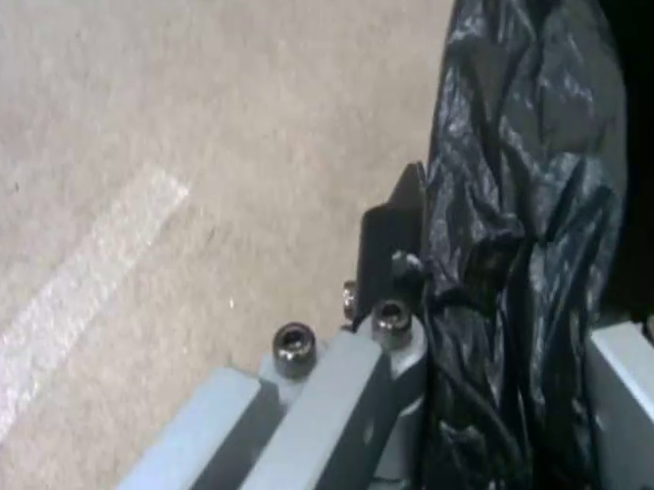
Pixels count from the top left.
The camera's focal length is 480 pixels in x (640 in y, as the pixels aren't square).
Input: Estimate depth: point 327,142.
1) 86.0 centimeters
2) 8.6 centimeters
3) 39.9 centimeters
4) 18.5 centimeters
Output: 3
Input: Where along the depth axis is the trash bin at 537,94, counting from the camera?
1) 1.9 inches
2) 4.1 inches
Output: 2
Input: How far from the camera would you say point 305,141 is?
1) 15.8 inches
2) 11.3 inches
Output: 1
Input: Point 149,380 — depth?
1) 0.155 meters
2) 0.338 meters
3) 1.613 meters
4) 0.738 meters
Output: 2
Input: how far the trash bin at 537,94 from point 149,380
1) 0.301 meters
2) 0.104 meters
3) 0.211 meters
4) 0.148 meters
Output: 1
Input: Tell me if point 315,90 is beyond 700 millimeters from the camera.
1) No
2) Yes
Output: 1
